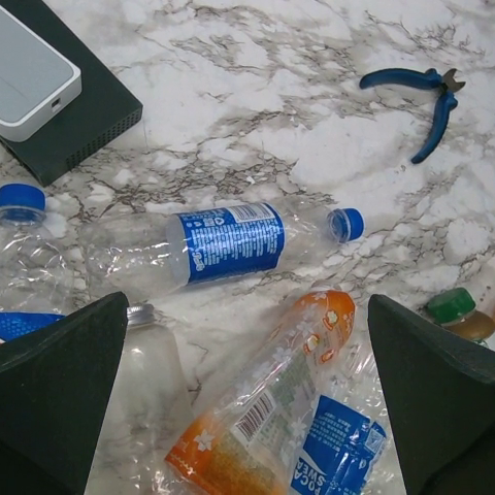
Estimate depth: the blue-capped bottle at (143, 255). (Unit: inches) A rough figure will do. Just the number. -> 12
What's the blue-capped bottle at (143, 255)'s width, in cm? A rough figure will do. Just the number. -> 5
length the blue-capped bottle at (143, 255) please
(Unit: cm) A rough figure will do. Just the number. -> 23
